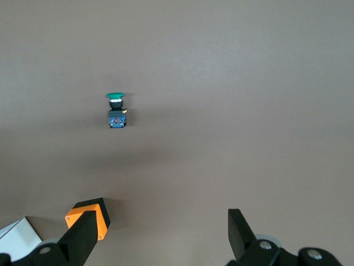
the orange box at 101,214 depth (inches) ... 21
depth reading for the green button at 115,112 (inches) ... 20
the spot at 104,227 distance from viewpoint (inches) ... 21
